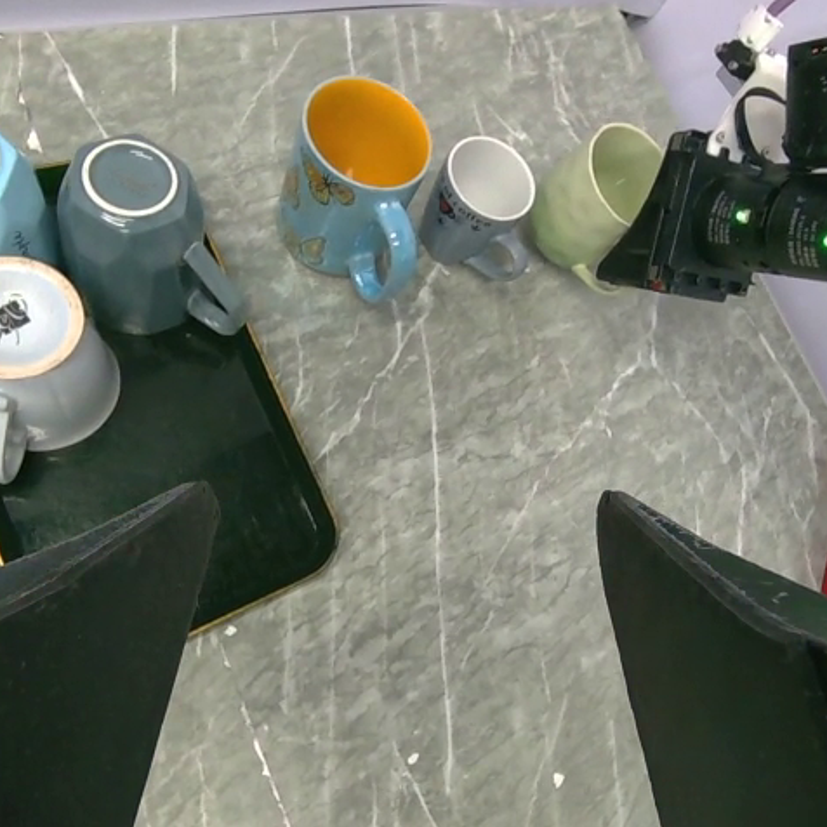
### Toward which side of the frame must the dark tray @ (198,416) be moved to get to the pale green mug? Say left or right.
Right.

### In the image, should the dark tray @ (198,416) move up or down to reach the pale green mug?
Up.

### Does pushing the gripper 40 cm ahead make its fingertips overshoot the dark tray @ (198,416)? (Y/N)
Y.

